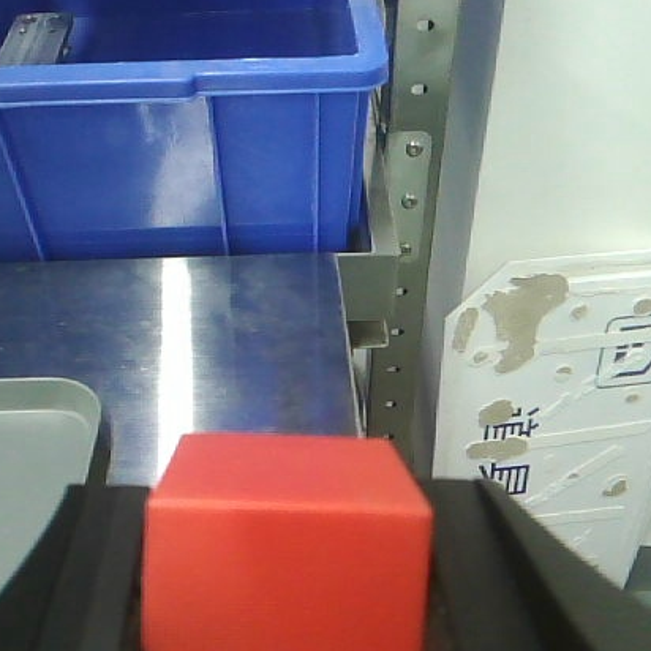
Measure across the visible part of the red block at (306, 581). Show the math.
Actual size ≈ 3.2 cm
Edge pixels: (144, 581), (425, 581)
Apparent size = 425 - 144 = 281 px
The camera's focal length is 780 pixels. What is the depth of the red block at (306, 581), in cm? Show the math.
Distance = focal length * actual size / apparent size = 780 * 3.2 / 281 = 8.9 cm
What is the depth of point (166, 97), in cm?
46.9
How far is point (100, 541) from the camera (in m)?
0.094
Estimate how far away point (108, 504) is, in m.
0.102
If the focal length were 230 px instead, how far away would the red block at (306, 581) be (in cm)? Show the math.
Distance = focal length * actual size / apparent size = 230 * 3.2 / 281 = 2.6 cm
